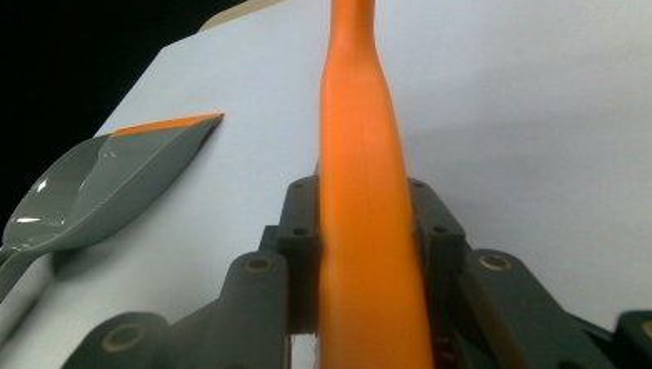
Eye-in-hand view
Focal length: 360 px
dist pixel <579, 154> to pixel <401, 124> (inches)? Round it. 3 in
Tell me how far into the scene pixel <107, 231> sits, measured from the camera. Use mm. 253 mm
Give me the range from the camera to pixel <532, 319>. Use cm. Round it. 5 cm
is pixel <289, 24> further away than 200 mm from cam yep
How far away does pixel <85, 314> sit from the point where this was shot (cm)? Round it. 22 cm
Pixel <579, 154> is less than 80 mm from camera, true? nope
